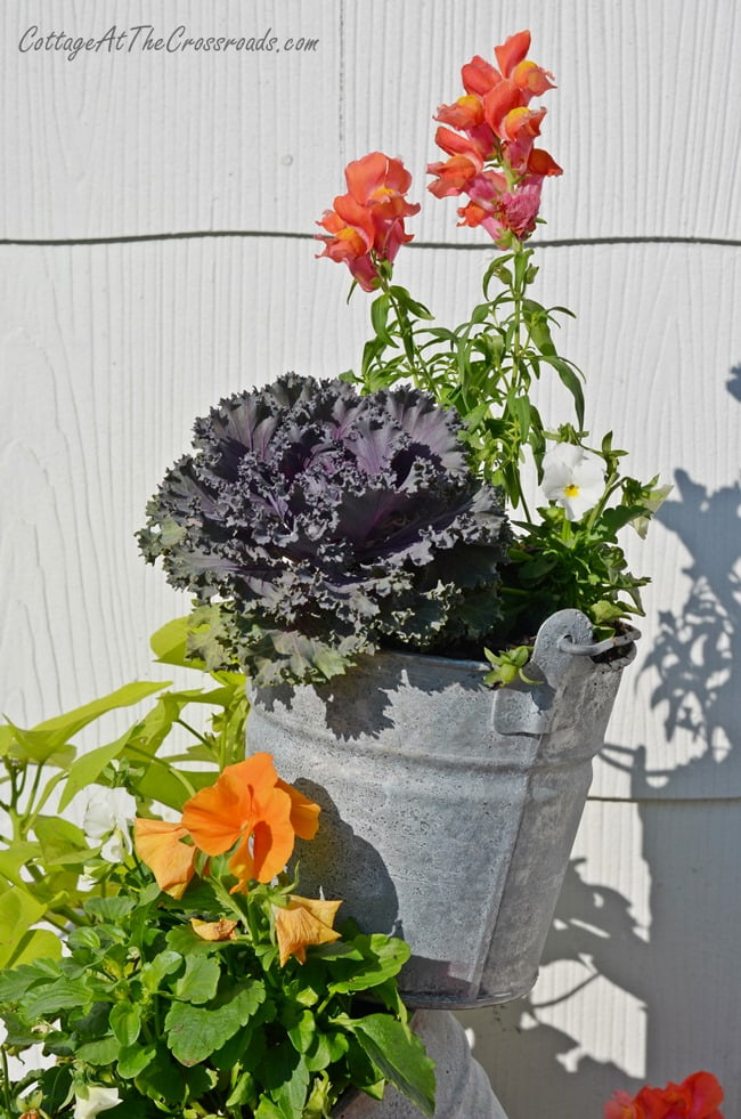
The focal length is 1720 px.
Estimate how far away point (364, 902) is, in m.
1.16
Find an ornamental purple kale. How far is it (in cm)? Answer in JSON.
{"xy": [327, 530], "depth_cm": 110.8}
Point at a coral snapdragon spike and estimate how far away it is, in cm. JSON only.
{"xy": [496, 143], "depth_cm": 119.4}
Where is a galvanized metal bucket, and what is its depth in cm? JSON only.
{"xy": [446, 802], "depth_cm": 113.4}
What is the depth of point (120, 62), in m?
1.51
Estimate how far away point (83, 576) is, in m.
1.58
